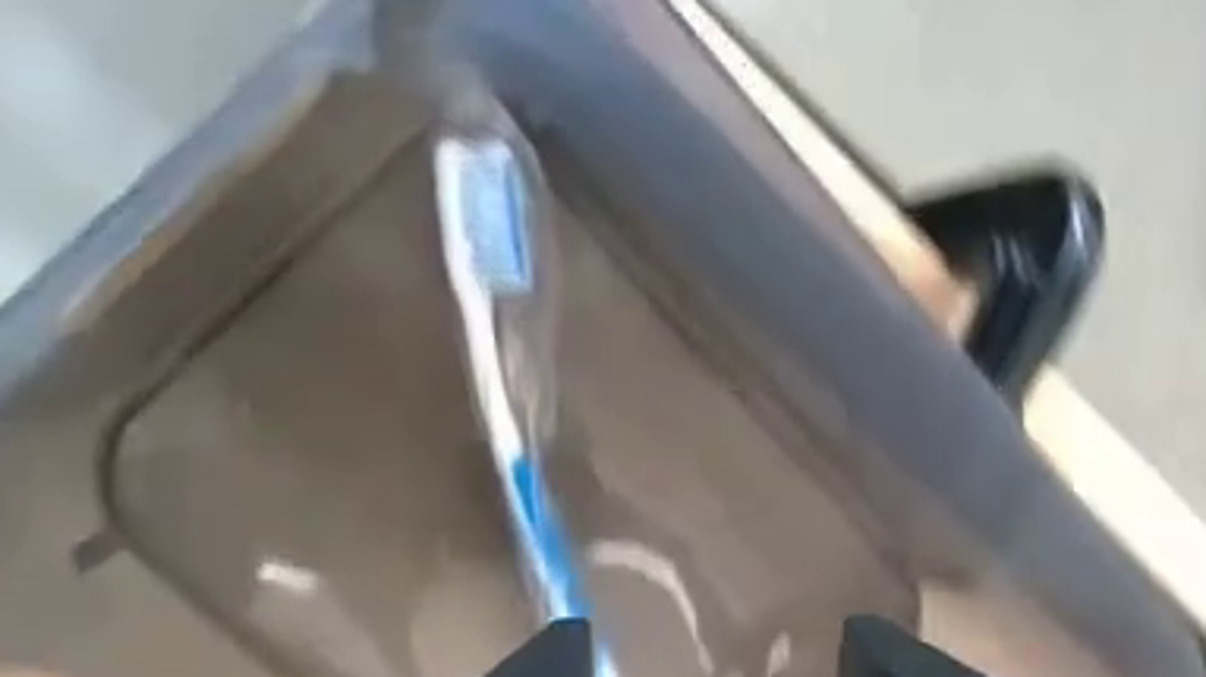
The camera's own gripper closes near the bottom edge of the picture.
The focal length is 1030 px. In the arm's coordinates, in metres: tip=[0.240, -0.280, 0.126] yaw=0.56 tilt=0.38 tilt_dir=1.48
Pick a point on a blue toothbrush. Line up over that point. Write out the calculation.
Blue toothbrush: at (536, 505)
Spot straight below the gripper: (561, 548)
Gap right in the image ≈ -0.006 m
Gap up in the image ≈ 0.010 m
Image right, in the arm's axes = (cos(yaw), sin(yaw)) = (cos(0.56), sin(0.56)) = (0.847, 0.531)
Image up, in the arm's axes = (-sin(yaw), cos(yaw)) = (-0.531, 0.847)
Move = gap right × image right + gap up × image up = -0.006 × (0.847, 0.531) + 0.010 × (-0.531, 0.847) = (-0.010, 0.005) m
Goal = tip + move = (0.240, -0.280) + (-0.010, 0.005) = (0.230, -0.275) m
Length of the move = √((-0.010)² + 0.005²) = 0.011 m
Lined up already (within 0.02 m)? 0.011 < 0.02, so yes
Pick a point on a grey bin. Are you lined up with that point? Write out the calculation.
Grey bin: at (206, 536)
Spot straight below the gripper: (561, 548)
Gap right in the image ≈ -0.075 m
Gap up in the image ≈ 0.003 m
Image right, in the arm's axes = (cos(yaw), sin(yaw)) = (cos(0.56), sin(0.56)) = (0.847, 0.531)
Image up, in the arm's axes = (-sin(yaw), cos(yaw)) = (-0.531, 0.847)
Move = gap right × image right + gap up × image up = -0.075 × (0.847, 0.531) + 0.003 × (-0.531, 0.847) = (-0.065, -0.037) m
Goal = tip + move = (0.240, -0.280) + (-0.065, -0.037) = (0.175, -0.317) m
Length of the move = √((-0.065)² + (-0.037)²) = 0.075 m
Lined up (within 0.02 m)? 0.075 ≥ 0.02, so no
